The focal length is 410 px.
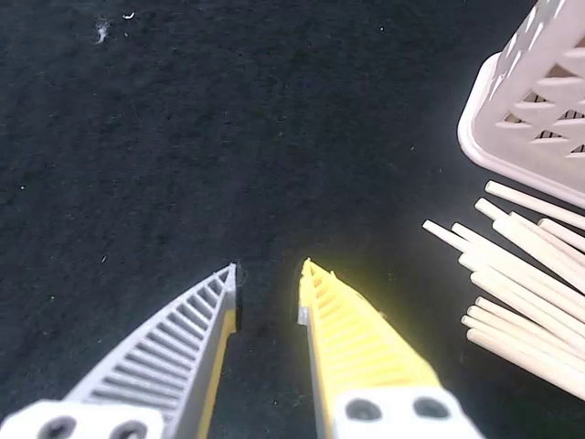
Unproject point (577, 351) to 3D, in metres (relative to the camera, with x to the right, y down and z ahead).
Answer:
(0.127, 0.059, 0.178)

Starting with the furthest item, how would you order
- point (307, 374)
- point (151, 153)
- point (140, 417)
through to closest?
1. point (151, 153)
2. point (307, 374)
3. point (140, 417)

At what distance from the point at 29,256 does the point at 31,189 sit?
3.3cm

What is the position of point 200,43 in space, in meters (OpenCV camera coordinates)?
(-0.044, -0.093, 0.228)

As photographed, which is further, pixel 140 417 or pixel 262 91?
pixel 262 91

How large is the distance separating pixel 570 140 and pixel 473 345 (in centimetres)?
9.2

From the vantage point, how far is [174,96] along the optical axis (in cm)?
21.8

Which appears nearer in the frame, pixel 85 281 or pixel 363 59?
pixel 85 281

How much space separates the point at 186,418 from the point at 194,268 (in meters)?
0.12

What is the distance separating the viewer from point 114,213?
0.653 ft

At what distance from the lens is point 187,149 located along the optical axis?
0.687 feet

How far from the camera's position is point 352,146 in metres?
0.21

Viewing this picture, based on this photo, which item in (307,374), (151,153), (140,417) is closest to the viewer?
(140,417)

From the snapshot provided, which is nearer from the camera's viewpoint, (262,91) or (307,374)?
(307,374)

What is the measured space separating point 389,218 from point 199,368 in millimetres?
135

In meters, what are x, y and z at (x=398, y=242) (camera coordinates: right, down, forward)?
(0.055, 0.013, 0.195)

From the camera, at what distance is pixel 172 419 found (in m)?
0.07

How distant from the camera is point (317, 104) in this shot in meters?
0.22

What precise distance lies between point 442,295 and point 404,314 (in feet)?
0.07

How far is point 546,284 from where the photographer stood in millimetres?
182

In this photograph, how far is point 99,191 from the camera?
0.20 m

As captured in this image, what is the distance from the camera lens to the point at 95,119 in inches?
8.44

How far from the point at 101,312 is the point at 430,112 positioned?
0.19 meters
